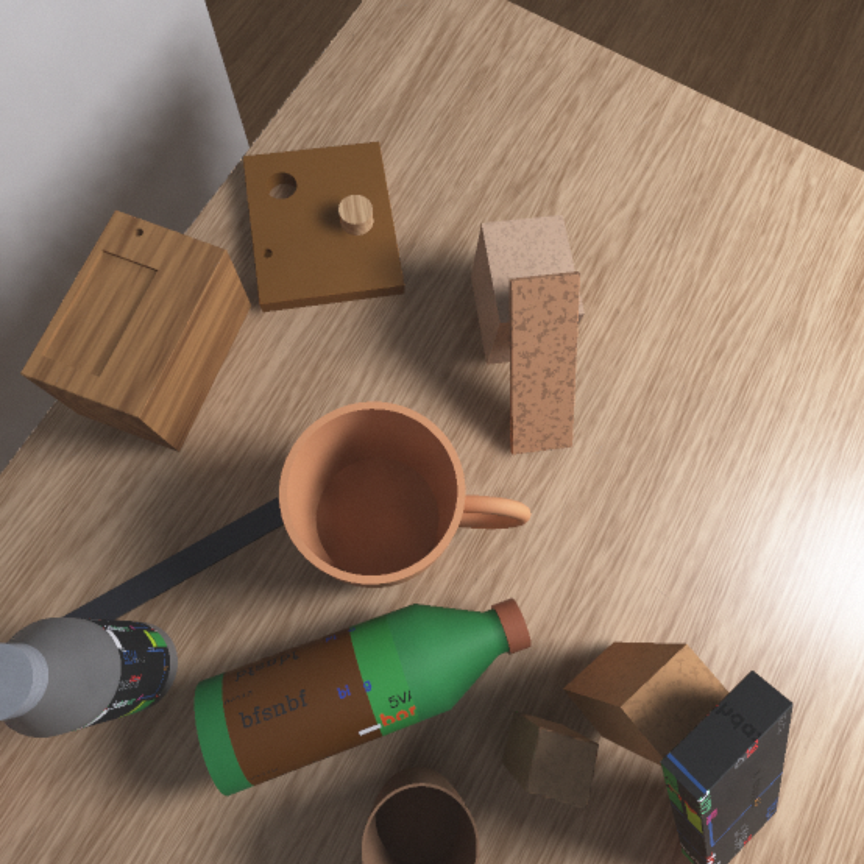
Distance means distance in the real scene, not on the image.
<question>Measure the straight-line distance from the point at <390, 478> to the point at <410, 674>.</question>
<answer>135 mm.</answer>
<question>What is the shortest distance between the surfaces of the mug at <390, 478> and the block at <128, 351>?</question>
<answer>90 mm.</answer>
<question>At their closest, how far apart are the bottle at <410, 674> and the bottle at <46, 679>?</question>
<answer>23 mm.</answer>
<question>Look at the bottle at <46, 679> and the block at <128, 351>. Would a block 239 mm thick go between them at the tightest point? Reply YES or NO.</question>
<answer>NO.</answer>
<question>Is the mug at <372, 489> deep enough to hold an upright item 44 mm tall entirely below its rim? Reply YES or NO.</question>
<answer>YES.</answer>
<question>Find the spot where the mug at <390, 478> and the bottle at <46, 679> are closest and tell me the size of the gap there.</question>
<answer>97 mm.</answer>
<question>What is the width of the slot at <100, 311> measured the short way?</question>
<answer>37 mm.</answer>
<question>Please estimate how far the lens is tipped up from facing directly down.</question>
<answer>17°.</answer>
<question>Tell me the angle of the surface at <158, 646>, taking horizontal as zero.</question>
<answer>90°.</answer>
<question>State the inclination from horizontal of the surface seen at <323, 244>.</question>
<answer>0°.</answer>
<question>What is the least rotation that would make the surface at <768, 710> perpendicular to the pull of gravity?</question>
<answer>33°.</answer>
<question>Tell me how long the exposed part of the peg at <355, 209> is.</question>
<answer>14 mm.</answer>
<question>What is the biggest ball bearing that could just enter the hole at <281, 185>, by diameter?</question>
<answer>23 mm.</answer>
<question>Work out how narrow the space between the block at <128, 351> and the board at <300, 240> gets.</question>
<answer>7 mm.</answer>
